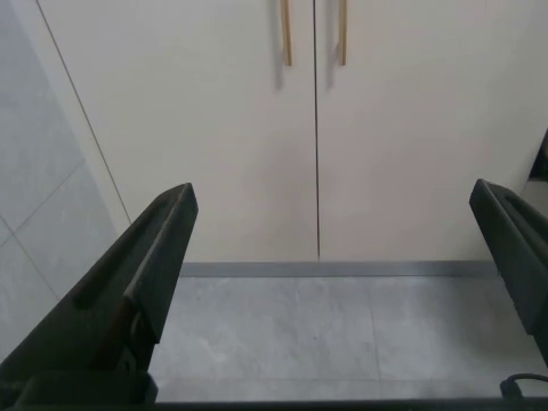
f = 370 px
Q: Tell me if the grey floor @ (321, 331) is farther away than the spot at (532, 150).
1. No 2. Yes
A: 2. Yes
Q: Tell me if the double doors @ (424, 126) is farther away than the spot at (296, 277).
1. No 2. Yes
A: 1. No
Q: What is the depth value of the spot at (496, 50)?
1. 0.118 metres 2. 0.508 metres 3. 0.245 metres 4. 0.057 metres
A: 2. 0.508 metres
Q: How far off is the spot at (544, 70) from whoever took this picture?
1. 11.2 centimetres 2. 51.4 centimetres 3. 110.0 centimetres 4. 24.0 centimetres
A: 2. 51.4 centimetres
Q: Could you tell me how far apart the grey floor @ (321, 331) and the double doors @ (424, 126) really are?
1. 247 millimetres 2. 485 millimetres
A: 2. 485 millimetres
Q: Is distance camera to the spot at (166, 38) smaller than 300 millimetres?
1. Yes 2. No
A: 2. No
